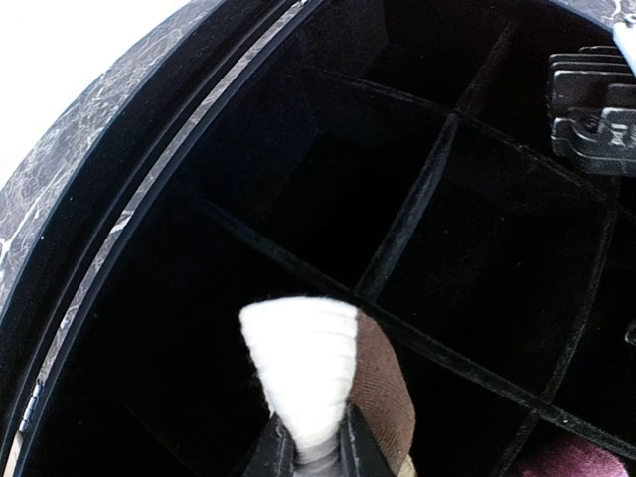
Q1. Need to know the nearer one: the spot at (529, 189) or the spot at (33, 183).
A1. The spot at (529, 189).

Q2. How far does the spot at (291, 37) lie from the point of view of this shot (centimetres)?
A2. 13.3 centimeters.

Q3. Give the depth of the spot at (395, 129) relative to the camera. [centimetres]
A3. 15.2 centimeters.

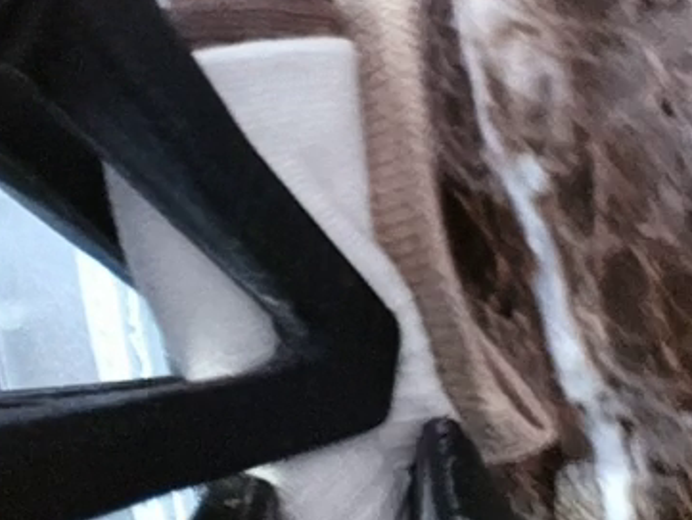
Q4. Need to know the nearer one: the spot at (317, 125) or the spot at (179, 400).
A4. The spot at (179, 400).

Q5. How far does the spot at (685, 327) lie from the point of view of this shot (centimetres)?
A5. 6.4 centimeters.

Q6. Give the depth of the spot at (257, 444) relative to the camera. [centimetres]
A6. 6.5 centimeters.

